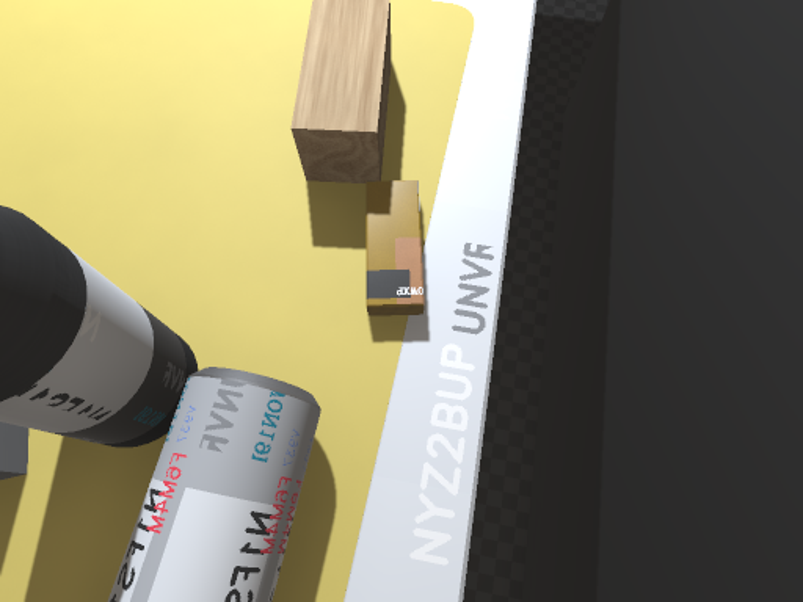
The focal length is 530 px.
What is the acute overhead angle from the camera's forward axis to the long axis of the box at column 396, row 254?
1°
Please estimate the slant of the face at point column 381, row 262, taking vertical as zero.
90°
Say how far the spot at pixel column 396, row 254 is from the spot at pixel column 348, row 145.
2.2 inches
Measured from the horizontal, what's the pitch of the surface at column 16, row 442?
90°
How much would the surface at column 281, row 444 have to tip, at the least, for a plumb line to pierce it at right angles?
48°
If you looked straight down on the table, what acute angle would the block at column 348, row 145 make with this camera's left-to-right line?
87°
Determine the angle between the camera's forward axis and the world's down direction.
22°
